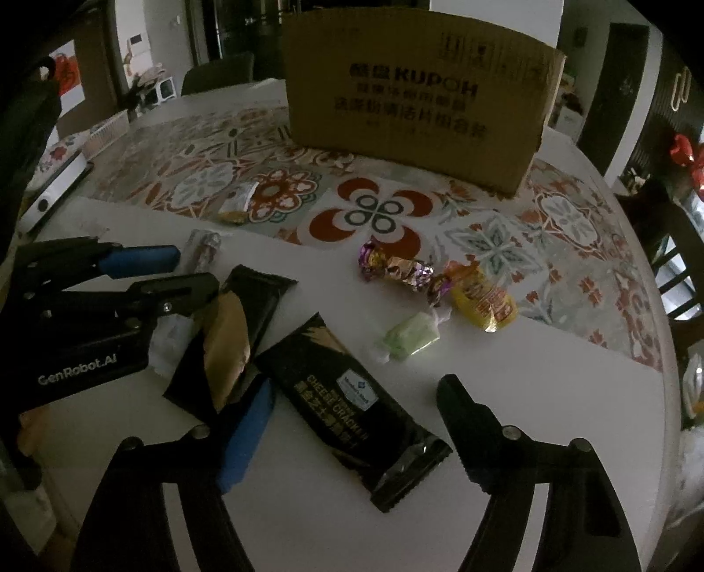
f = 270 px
Q1. Which of these two is further from the camera: the black cheese cracker packet near (352, 409), the cardboard box near (418, 101)?
A1. the cardboard box

Q2. Which of these two is further from the camera: the point at (363, 243), the point at (177, 279)?
A2. the point at (363, 243)

Q3. Which of these two is further from the camera: the point at (222, 324), the point at (159, 152)?
A3. the point at (159, 152)

Q4. Which of these two is further from the camera: the point at (531, 457), the green candy near (409, 341)?
A4. the green candy near (409, 341)

Q5. Which of these two is further from the camera: the yellow packet near (484, 301), the point at (161, 205)?
A5. the point at (161, 205)

Q6. camera to the point at (424, 409) distance pls
Report lengths in cm.
A6. 11 cm

Q7. Tell me how far it is between the point at (159, 152) and the yellow packet near (484, 301). Report lengths in cm.
A7. 48 cm

